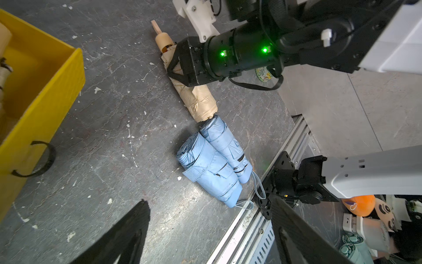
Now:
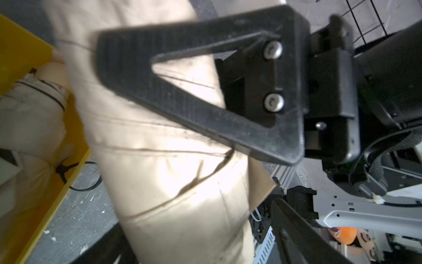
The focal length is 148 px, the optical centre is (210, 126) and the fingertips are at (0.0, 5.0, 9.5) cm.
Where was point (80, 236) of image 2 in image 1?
[66, 222]
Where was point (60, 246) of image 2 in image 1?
[43, 234]
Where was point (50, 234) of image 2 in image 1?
[30, 222]
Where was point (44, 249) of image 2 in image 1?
[25, 238]
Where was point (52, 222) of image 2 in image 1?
[31, 209]
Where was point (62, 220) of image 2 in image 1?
[43, 207]
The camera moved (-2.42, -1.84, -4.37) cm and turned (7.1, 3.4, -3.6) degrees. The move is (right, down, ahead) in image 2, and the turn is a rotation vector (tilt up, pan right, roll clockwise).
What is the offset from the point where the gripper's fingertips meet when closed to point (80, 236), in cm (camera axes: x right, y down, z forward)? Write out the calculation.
Match in image 1: (66, 222)
Lens distortion: small
Without the rotation = (66, 222) rotated by (-7.1, -3.4, 3.6) degrees = (25, 247)
Disparity in x = 25 - 80 = -55 px
Pixels from centre = 25 - 210 = -185 px
Depth = (focal length * move right - pixels from centre * move ahead) / disparity = (148 * (-2.42) - (-185) * (-4.37)) / (-55) = (-358.16 - 808.45) / (-55) = -1166.61 / (-55) = 21.2 cm
Right of the camera ≈ -18.6 cm
Down from the camera ≈ 14.8 cm
Offset = (right, down, depth) - fingertips = (-18.6, 14.8, 21.2) - (0.0, 5.0, 9.5) = (-18.6, 9.8, 11.7) cm
Would closing now pinch that exact spot? no
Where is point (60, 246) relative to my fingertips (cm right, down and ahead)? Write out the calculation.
Match in image 1: (43, 234)
Lens distortion: small
Without the rotation = (43, 234) rotated by (-7.1, -3.4, 3.6) degrees = (-8, 262)
Disparity in x = -8 - 60 = -68 px
Pixels from centre = -8 - 210 = -218 px
Depth = (focal length * move right - pixels from centre * move ahead) / disparity = (148 * (-2.42) - (-218) * (-4.37)) / (-68) = (-358.16 - 952.66) / (-68) = -1310.82 / (-68) = 19.3 cm
Right of the camera ≈ -19.6 cm
Down from the camera ≈ 14.7 cm
Offset = (right, down, depth) - fingertips = (-19.6, 14.7, 19.3) - (0.0, 5.0, 9.5) = (-19.6, 9.7, 9.8) cm
Would closing now pinch that exact spot? no
